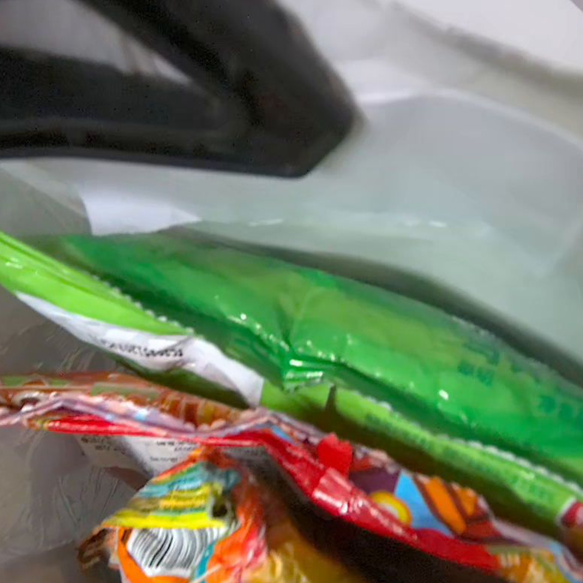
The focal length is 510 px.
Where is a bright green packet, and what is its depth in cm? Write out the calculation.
Pixel: (324, 349)
Opposite edges: (356, 439), (413, 300)
Apparent span = √((413 - 356)² + (439 - 300)²) = 150 px
True span ≈ 3.0 cm
Depth = focal length × true span / apparent span = 510 × 3.0 / 150 = 10.2 cm
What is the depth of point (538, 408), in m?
0.10
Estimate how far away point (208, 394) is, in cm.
11.3
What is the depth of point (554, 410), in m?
0.10
